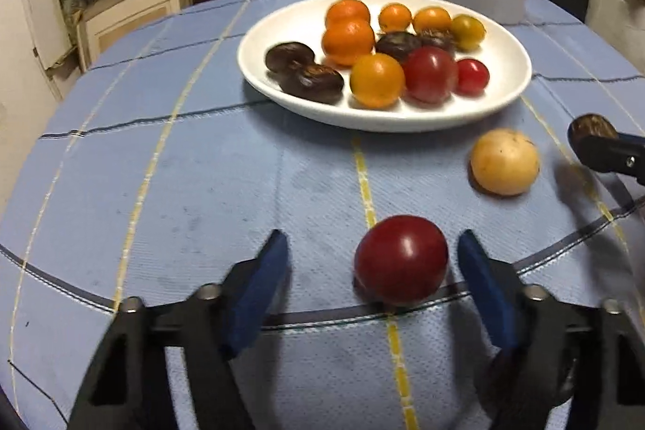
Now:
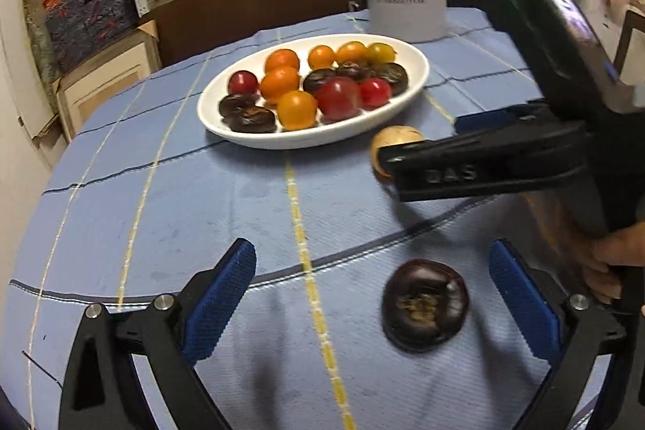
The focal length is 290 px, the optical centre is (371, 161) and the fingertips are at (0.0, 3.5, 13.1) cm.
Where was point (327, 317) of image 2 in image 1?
[412, 376]
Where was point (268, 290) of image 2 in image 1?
[331, 333]
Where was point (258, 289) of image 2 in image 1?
[317, 330]
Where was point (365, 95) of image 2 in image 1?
[461, 76]
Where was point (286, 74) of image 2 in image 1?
[361, 30]
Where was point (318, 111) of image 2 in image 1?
[403, 86]
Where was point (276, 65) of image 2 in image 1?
[343, 17]
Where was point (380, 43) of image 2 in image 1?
[467, 16]
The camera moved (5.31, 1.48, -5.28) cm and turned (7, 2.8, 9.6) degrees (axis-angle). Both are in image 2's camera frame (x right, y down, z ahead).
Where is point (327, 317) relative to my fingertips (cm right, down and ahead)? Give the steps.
Match in image 1: (412, 376)
Lens distortion: too large to triangulate
Estimated depth ≈ 14.0 cm
Right of the camera ≈ -2.4 cm
Down from the camera ≈ 8.5 cm
From the fingertips = (right, down, depth) - fingertips = (-2.4, 8.5, 14.0) - (0.0, 3.5, 13.1) = (-2.4, 5.0, 0.9) cm
If I closed now, would that point be between the fingertips? no
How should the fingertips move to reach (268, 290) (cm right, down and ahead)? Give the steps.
Match in image 1: (331, 333)
Lens distortion: noticeable, but triangulation still works here
Corrected for the turn = (331, 333) rotated by (-7, -2.8, -9.6) degrees = (348, 392)
Shift in y = 392 - 290 = 102 px
Pixels from centre = 392 - 161 = 231 px
Depth = (focal length × move down - pixels from centre × move ahead) / shift = (290 × 1.48 - 231 × (-5.28)) / 102 = (429.2 - (-1219.68)) / 102 = 1648.88 / 102 = 16.2 cm
Right of the camera ≈ -6.5 cm
Down from the camera ≈ 8.1 cm
From the fingertips = (right, down, depth) - fingertips = (-6.5, 8.1, 16.2) - (0.0, 3.5, 13.1) = (-6.5, 4.6, 3.1) cm
If I closed now, would that point be between the fingertips? no
